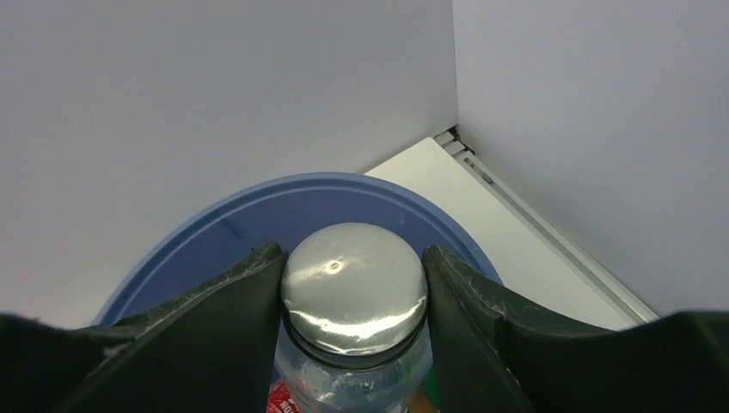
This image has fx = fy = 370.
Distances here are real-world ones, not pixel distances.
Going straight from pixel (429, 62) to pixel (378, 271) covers 48 centimetres.
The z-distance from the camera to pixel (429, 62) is 54 centimetres.
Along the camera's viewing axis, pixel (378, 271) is 13 centimetres out.
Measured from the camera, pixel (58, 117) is 37 centimetres away.
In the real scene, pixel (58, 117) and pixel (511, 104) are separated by 52 centimetres, point to point.
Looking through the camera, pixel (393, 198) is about 23 centimetres away.
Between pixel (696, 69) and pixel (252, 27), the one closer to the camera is pixel (696, 69).
